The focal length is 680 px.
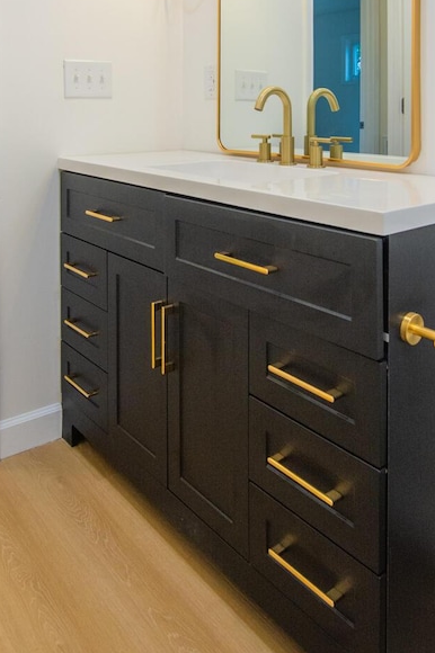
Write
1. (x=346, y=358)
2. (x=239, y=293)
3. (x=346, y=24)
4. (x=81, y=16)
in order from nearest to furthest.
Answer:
(x=346, y=358), (x=239, y=293), (x=346, y=24), (x=81, y=16)

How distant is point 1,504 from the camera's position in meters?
1.89

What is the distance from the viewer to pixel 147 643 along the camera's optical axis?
4.59 ft

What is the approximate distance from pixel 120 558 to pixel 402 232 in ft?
3.56

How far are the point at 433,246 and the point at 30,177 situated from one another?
138cm

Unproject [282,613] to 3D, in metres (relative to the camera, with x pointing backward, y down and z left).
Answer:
(-1.31, 0.54, -0.12)

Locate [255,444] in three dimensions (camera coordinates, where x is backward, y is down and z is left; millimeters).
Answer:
(-1306, 224, -73)

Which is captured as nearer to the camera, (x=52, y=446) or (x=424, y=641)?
(x=424, y=641)

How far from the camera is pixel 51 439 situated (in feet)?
7.34

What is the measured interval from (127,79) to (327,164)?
0.83m

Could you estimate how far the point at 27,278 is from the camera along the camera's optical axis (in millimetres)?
2110

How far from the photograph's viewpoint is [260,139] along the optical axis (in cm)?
195

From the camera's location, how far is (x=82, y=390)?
6.74ft

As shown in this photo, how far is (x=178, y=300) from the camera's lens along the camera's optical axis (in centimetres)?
151

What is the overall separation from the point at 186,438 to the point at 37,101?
3.70 feet

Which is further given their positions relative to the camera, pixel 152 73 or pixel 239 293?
pixel 152 73

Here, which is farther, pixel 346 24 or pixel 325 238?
pixel 346 24

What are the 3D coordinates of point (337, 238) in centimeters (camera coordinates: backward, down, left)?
(-104, -14, -19)

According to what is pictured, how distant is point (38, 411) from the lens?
220cm

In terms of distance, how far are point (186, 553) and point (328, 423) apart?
2.36ft

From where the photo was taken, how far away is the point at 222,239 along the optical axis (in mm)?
1329

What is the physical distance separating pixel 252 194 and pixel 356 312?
0.33 meters

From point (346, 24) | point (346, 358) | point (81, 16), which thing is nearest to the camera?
point (346, 358)
